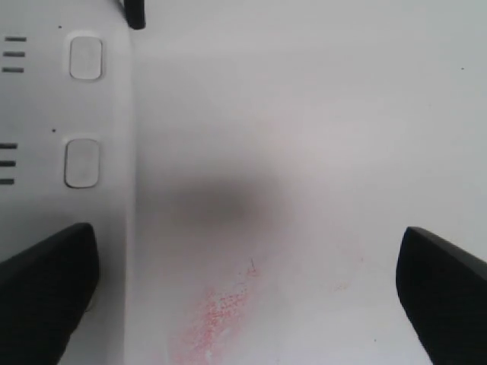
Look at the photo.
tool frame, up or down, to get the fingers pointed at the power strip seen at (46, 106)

up

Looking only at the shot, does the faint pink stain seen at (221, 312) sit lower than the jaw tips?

Yes

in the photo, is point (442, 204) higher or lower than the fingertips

Higher

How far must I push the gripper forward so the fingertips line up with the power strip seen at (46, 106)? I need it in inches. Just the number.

1.5

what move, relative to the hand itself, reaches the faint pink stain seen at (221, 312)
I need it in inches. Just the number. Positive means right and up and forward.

-0.4, -1.6, 1.1

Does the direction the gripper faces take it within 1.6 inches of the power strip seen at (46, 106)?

No

